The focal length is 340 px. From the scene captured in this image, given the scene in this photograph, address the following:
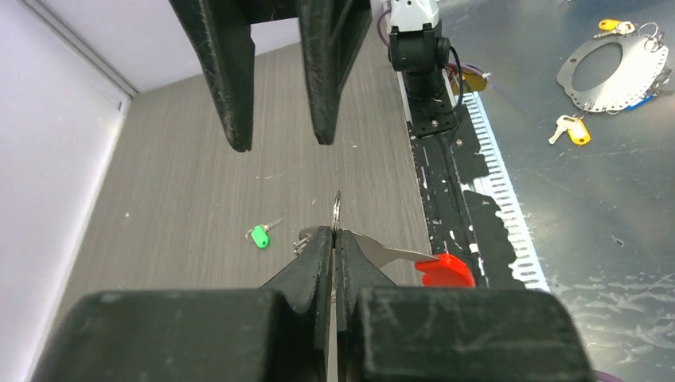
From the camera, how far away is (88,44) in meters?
0.840

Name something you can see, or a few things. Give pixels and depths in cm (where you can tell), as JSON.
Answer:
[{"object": "round metal plate", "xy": [614, 67], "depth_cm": 53.0}, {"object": "red strip", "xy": [444, 270]}, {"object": "yellow-tagged key", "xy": [571, 130], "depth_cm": 50.0}, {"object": "green-headed key", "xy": [260, 235], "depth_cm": 57.6}]

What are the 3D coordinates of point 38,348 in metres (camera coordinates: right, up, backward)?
(-0.547, -0.284, -0.624)

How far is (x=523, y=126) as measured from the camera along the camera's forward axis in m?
0.532

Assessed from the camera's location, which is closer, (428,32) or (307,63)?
(307,63)

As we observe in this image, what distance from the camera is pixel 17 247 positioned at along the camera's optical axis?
63.7 cm

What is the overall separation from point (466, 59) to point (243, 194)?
0.485 m

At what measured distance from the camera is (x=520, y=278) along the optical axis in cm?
43.1

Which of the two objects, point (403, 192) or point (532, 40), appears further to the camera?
point (532, 40)

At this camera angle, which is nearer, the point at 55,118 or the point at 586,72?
the point at 586,72

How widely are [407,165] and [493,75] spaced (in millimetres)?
228

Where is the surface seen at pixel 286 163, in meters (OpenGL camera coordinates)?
(-0.096, 0.056, -0.649)

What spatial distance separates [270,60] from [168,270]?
1.720 ft

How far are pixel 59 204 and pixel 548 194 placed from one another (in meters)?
0.920

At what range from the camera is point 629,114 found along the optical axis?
0.489 metres

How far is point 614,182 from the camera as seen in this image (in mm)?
451

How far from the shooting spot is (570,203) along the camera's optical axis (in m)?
0.455

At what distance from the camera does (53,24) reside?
0.773 m
